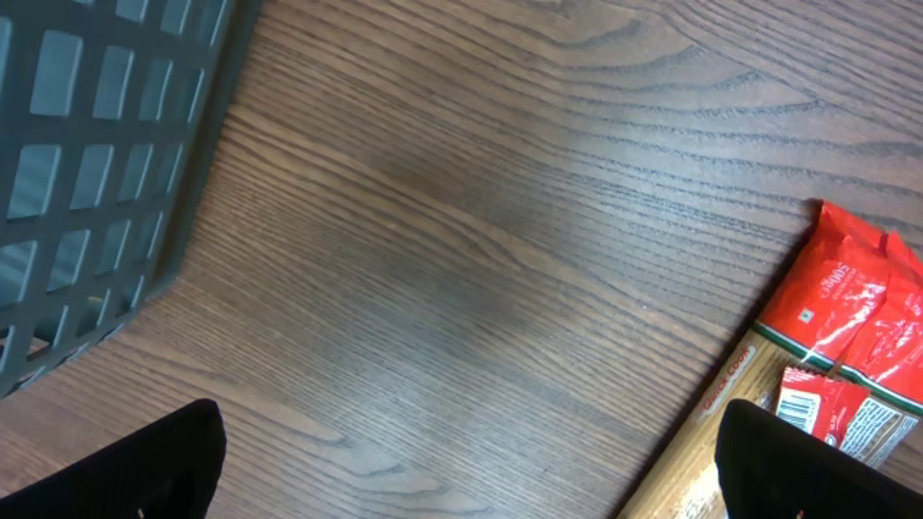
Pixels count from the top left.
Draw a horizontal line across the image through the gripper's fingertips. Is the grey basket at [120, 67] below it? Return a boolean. False.
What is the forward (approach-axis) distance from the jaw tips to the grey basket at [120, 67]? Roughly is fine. 11 centimeters ahead.
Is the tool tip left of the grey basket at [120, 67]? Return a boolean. false
